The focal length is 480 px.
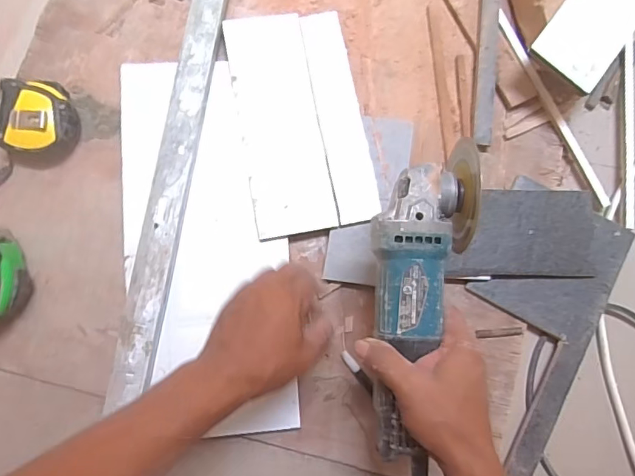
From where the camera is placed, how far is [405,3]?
566mm

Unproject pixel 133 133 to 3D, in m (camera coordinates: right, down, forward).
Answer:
(-0.192, -0.110, 0.520)

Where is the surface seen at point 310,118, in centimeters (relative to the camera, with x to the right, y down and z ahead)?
(-0.7, -13.2, 53.2)

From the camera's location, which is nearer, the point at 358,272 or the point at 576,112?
the point at 358,272

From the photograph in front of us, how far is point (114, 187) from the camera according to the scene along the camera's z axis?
0.523m

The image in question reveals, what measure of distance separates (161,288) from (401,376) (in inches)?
10.11

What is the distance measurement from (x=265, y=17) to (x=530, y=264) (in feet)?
1.339

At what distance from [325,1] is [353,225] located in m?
0.269

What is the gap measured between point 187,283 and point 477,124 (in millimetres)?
366

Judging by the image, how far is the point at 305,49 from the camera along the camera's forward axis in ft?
1.778

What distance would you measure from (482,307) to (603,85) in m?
0.320

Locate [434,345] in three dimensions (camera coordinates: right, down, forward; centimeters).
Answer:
(9.5, 8.7, 38.3)

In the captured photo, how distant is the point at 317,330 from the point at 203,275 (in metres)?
0.153

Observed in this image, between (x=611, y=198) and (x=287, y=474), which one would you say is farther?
(x=611, y=198)

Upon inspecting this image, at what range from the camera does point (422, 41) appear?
561 millimetres

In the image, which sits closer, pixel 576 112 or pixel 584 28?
pixel 584 28

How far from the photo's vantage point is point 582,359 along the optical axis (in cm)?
53.4

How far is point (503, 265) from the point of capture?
1.689 feet

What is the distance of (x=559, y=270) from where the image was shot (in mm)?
520

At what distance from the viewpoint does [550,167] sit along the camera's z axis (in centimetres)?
55.3

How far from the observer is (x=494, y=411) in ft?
1.698
